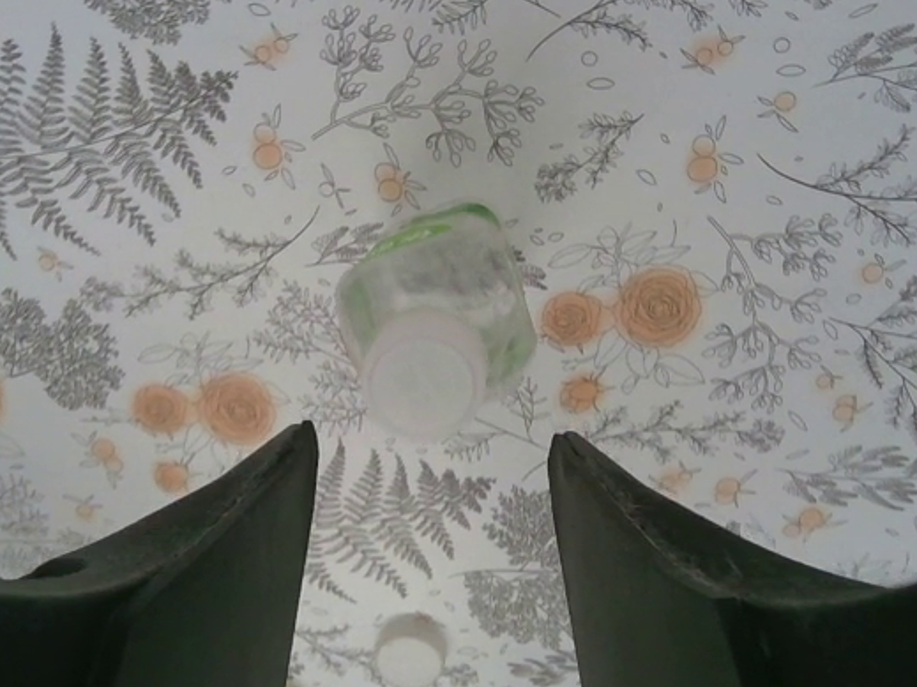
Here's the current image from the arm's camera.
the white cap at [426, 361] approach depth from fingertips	2.8 centimetres
